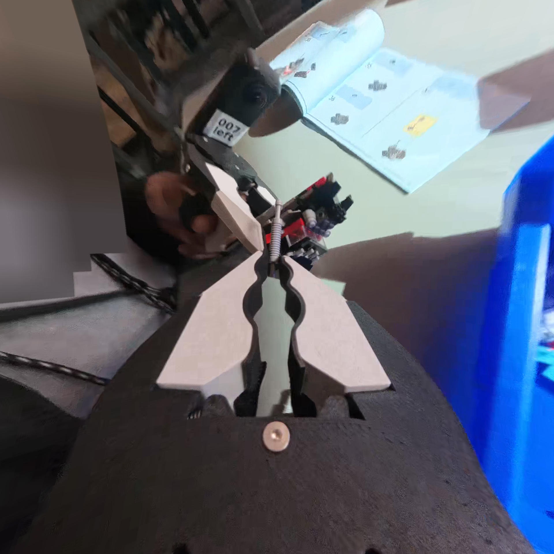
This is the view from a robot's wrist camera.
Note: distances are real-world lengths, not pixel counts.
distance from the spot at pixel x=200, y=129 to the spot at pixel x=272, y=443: 270 mm
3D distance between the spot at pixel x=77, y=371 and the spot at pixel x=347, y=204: 252 mm
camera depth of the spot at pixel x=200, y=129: 234 mm
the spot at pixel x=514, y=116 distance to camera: 209 mm
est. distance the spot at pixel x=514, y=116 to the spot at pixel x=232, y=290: 297 mm
